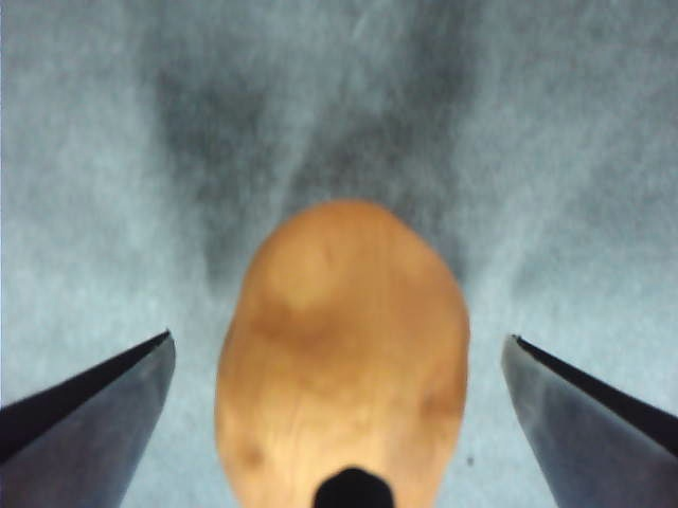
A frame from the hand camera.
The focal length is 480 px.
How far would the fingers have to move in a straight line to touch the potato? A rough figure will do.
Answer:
Around 0.04 metres
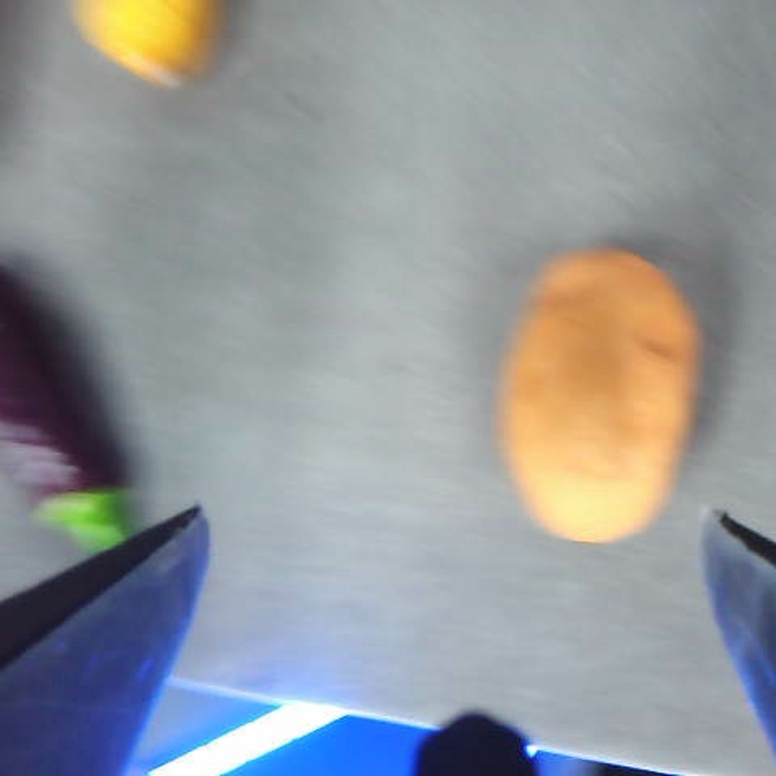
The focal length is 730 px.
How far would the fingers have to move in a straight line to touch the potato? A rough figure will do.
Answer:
Around 0.09 metres
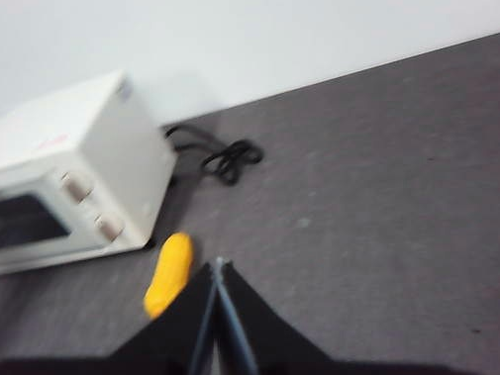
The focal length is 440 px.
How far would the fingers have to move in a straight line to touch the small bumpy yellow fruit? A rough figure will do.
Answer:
Around 0.42 metres
